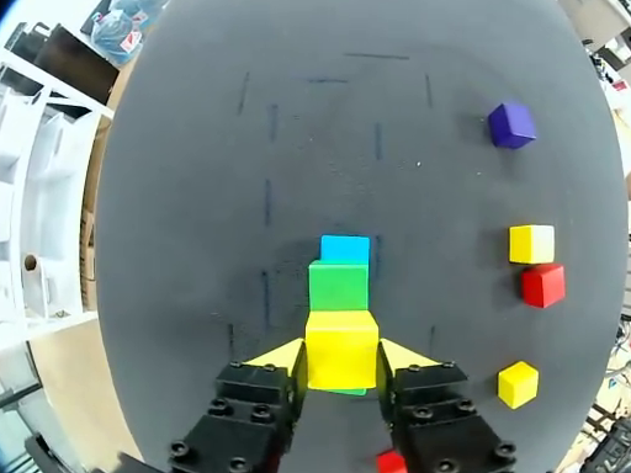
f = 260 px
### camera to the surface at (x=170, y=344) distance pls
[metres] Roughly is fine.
About 0.20 m

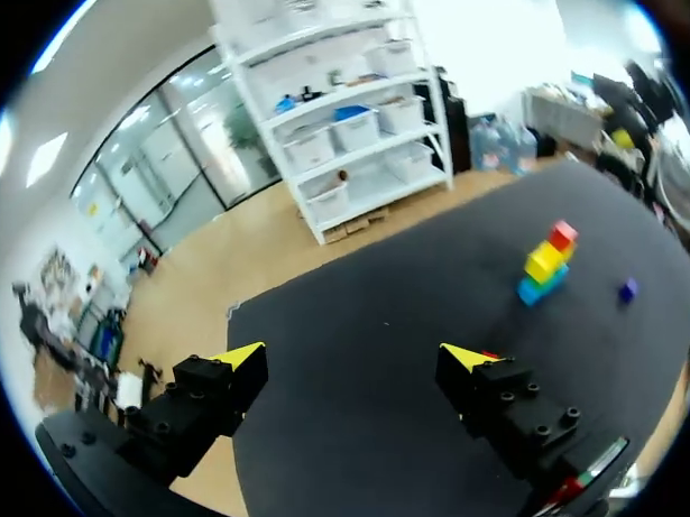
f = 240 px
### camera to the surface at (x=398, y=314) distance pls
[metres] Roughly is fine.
About 0.37 m

